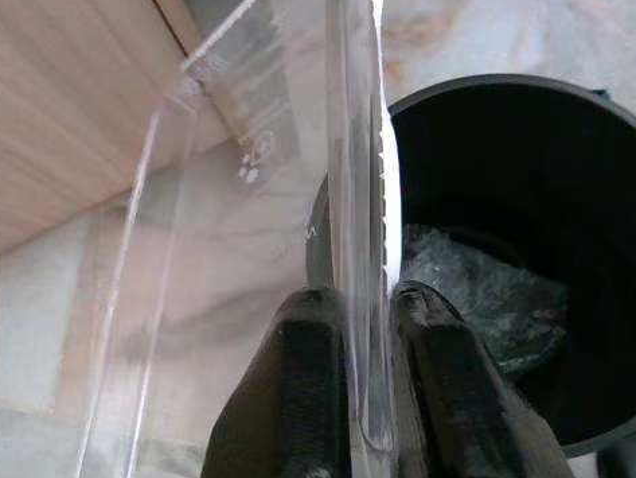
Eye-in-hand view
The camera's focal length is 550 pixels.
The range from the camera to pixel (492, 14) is 75 centimeters.
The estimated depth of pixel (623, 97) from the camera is 70 centimeters.
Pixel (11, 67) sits 41 centimeters from the camera.
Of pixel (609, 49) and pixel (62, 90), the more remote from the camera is pixel (609, 49).
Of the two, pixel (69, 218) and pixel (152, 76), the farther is pixel (69, 218).
